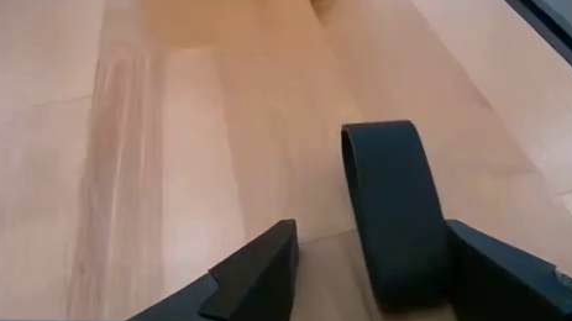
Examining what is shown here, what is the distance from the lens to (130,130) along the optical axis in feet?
0.47

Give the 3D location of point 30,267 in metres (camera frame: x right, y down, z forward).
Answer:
(-0.067, 0.028, 0.112)

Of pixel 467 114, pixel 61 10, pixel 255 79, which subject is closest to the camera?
pixel 467 114

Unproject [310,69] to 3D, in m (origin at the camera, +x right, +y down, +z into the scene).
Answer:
(0.010, -0.035, 0.155)

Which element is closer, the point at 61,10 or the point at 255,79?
the point at 255,79

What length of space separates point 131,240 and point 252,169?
39 millimetres

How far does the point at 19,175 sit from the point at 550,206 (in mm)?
161

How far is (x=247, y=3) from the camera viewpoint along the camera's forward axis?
18.9 centimetres

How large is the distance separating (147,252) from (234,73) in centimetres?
7.6

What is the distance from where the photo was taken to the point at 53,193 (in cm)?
12.8

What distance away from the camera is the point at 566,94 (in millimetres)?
134

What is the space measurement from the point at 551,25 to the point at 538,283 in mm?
145

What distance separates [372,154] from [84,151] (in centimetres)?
9.5

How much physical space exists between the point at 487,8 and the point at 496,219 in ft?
0.37

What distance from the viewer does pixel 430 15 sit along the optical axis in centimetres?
17.2

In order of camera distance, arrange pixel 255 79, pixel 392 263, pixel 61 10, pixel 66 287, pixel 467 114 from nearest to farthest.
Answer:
pixel 392 263, pixel 66 287, pixel 467 114, pixel 255 79, pixel 61 10

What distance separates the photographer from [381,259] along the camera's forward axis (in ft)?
0.28

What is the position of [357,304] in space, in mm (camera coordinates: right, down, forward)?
(18, 36, 96)

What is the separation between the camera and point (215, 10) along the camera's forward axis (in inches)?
7.34

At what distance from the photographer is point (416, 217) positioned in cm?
8.9

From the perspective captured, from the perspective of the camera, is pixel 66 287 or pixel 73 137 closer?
pixel 66 287

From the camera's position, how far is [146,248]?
11.2cm

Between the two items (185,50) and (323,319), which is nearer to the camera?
(323,319)
